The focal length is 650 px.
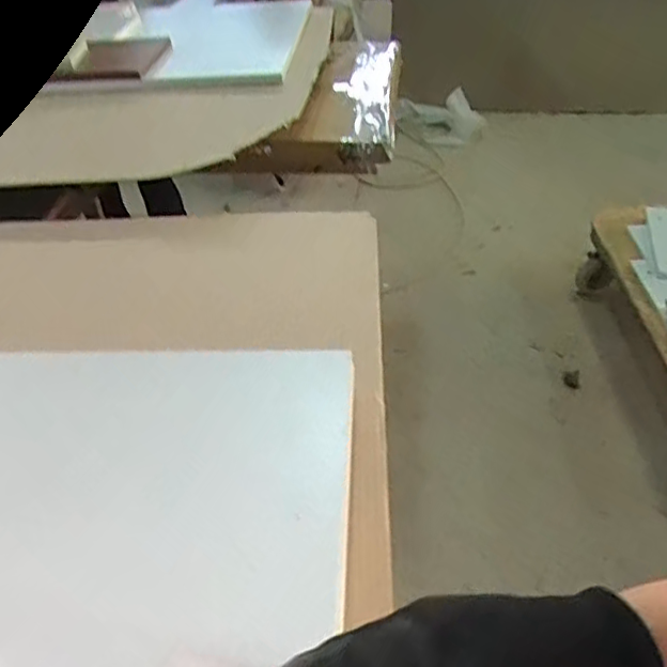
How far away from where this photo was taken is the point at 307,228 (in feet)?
2.845

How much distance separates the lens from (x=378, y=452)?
0.575m

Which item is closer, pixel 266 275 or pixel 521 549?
pixel 266 275

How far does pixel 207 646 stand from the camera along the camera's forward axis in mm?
634

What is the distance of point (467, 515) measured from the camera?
1.478 meters

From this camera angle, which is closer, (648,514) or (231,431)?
(231,431)

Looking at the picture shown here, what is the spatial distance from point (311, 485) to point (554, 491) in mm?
1018

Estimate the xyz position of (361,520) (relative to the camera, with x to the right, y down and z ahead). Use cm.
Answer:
(2.3, 14.9, 51.9)

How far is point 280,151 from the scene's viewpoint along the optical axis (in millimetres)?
1210

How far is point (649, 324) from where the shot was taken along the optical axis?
1.639 meters

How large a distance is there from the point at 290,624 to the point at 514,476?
3.281 feet

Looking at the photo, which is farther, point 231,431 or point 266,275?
point 266,275

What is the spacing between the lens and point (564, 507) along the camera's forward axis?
4.829 feet

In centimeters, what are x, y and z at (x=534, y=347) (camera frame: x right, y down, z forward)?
(57.3, 4.1, 184.5)

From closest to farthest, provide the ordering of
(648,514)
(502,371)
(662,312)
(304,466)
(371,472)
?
(371,472), (304,466), (648,514), (662,312), (502,371)

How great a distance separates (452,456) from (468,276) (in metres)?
0.751

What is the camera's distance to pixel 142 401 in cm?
64.2

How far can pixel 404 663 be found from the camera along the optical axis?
0.953 feet

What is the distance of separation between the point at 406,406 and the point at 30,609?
115.8 cm

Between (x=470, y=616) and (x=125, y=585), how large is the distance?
45.2 cm

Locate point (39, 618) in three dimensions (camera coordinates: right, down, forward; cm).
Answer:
(-27.5, 26.6, 60.6)

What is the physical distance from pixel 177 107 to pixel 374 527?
40.06 inches

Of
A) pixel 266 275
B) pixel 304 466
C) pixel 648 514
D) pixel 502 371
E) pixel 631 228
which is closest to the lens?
pixel 304 466
